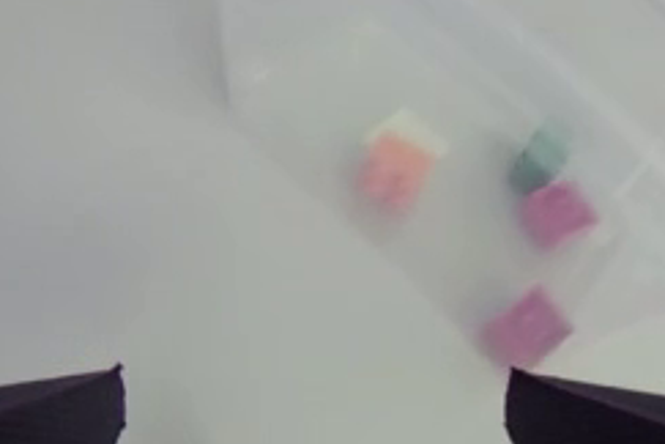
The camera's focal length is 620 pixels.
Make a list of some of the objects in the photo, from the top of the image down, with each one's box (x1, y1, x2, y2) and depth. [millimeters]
green cube: [509, 126, 569, 195], 182 mm
pink cube: [358, 132, 435, 217], 264 mm
pink cube: [520, 181, 597, 249], 195 mm
pink cube: [482, 288, 572, 367], 258 mm

